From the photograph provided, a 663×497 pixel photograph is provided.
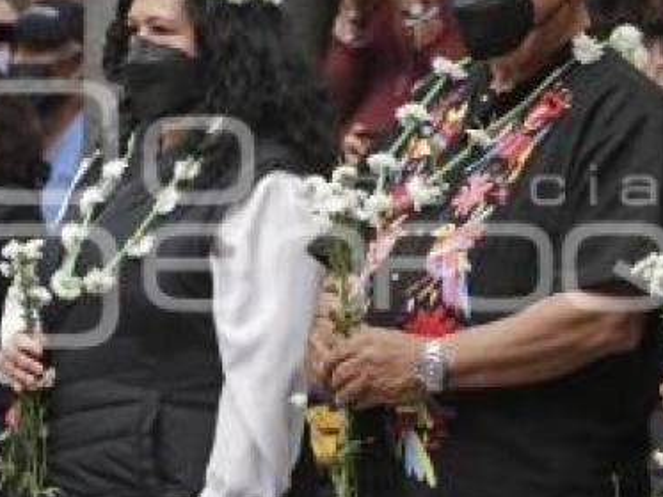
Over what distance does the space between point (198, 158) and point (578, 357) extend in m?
1.10

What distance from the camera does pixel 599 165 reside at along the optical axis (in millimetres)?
6179

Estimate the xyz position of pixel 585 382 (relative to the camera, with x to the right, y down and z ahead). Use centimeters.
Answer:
(41, 22, 623)

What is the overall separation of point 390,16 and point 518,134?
3.83 metres

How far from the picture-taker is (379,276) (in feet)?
21.0

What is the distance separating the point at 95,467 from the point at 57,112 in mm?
4143

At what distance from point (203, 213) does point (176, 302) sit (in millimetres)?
167

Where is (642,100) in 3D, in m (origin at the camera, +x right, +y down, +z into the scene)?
(0.50, -0.24, 6.22)

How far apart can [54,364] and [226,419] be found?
41cm

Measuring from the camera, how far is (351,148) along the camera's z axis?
8.95 meters

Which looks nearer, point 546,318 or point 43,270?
point 546,318

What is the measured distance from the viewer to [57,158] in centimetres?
1070

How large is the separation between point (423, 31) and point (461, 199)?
3445 millimetres

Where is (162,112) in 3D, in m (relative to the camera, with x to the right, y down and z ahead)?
(-0.31, -0.25, 7.03)

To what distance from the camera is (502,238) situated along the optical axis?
6.20m

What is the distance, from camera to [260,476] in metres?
6.77

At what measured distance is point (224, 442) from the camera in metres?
6.77

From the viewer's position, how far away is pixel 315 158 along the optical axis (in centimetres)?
706

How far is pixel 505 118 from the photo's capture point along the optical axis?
635 centimetres

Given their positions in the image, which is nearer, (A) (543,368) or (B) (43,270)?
(A) (543,368)
